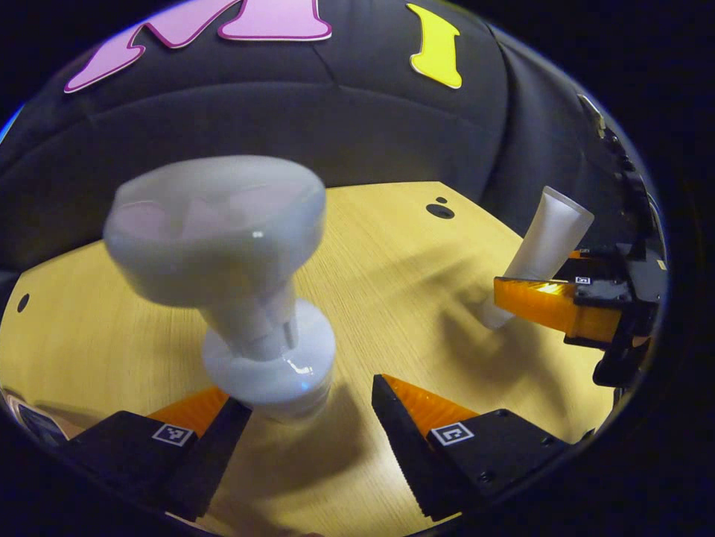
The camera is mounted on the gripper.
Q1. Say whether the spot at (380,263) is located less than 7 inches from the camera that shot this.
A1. no

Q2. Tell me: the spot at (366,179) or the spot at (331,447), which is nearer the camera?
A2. the spot at (331,447)

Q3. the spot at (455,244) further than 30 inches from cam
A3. no

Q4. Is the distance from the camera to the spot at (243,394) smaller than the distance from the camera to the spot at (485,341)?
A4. yes

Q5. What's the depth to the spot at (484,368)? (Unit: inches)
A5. 8.2 inches

